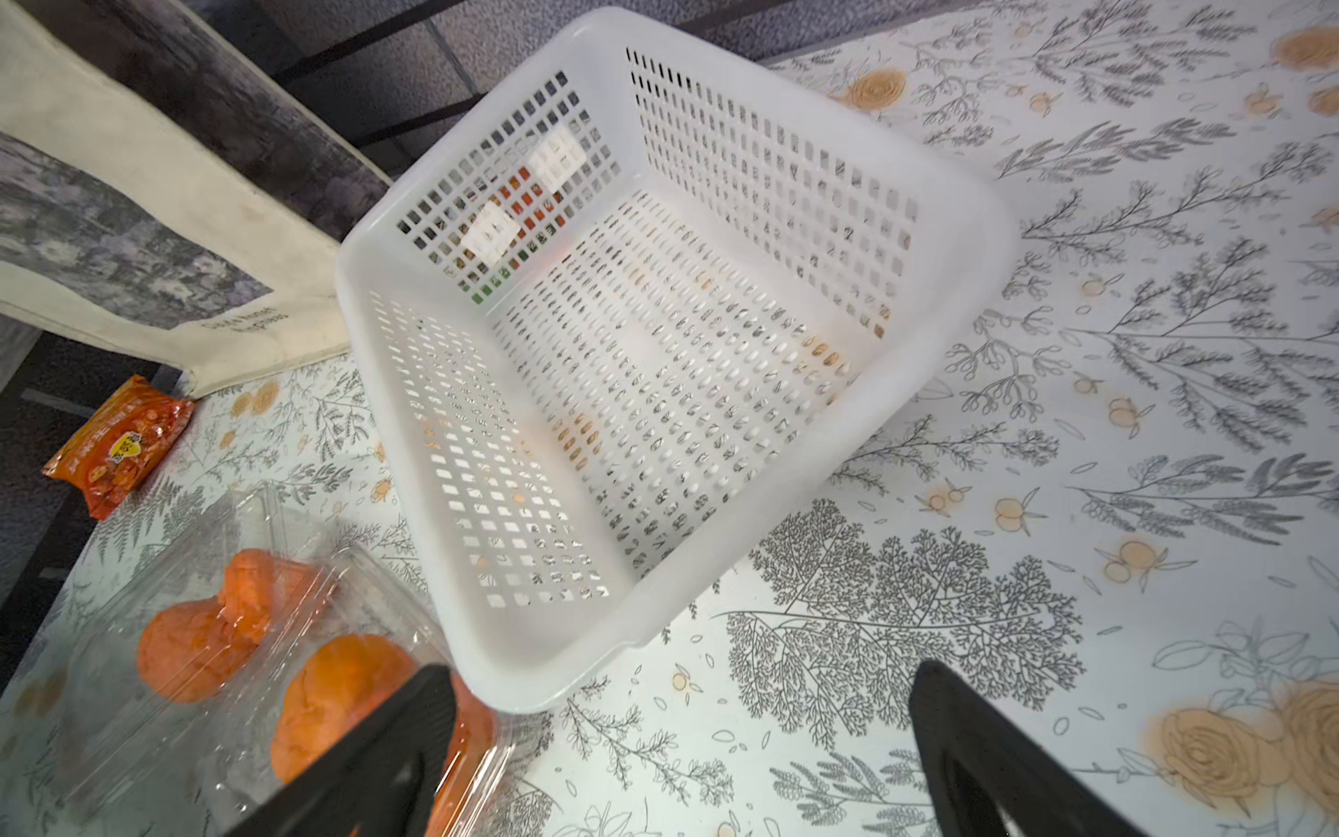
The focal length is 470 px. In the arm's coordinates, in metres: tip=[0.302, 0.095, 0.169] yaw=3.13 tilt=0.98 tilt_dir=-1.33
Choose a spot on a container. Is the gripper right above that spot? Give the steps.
Container: at (662, 280)
Going straight down, the gripper lands at: (793, 682)
Offset right in the image ≈ -0.070 m
Offset up in the image ≈ 0.252 m
Image right, in the arm's axes = (cos(yaw), sin(yaw)) = (cos(3.13), sin(3.13)) = (-1.000, 0.012)
Image up, in the arm's axes = (-sin(yaw), cos(yaw)) = (-0.012, -1.000)
Move = offset right * image right + offset up * image up = -0.070 * (-1.000, 0.012) + 0.252 * (-0.012, -1.000) = (0.067, -0.253) m
Goal = tip + move = (0.302, 0.095) + (0.067, -0.253) = (0.369, -0.158) m
Length of the move = sqrt(0.067^2 + (-0.253)^2) = 0.262 m
Lined up (within 0.02 m)? 0.262 >= 0.02, so no
